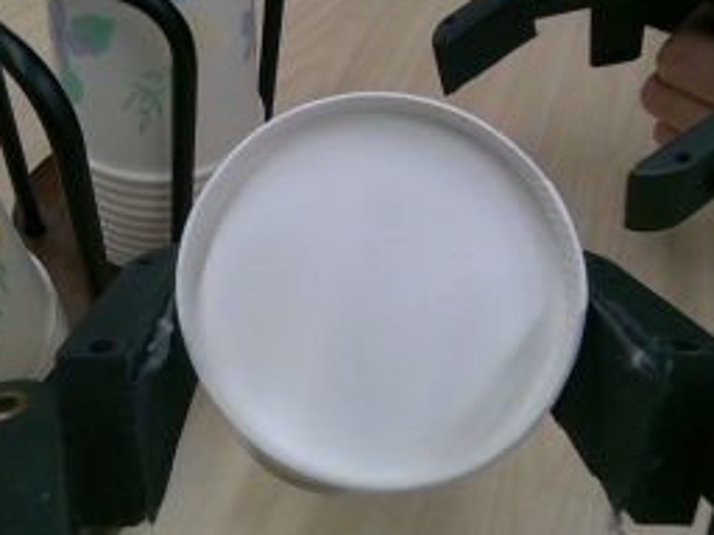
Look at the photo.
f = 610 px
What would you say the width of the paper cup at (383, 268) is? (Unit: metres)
0.051 m

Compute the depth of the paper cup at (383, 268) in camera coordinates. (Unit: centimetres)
7.9 cm

